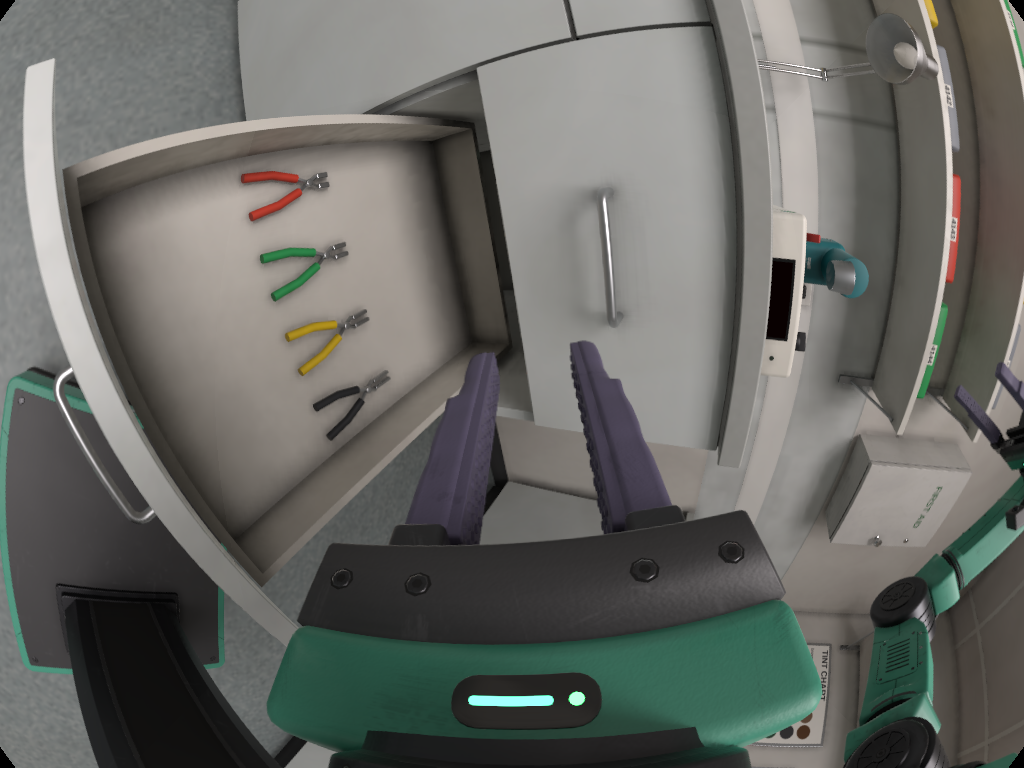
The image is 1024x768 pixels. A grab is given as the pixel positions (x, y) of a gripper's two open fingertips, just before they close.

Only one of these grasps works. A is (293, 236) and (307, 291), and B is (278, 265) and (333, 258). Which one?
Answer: A

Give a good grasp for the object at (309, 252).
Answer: [[302, 239], [315, 286]]

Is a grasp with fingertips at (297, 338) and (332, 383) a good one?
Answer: No

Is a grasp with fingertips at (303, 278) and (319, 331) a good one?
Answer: No

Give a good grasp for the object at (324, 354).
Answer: [[316, 307], [336, 357]]

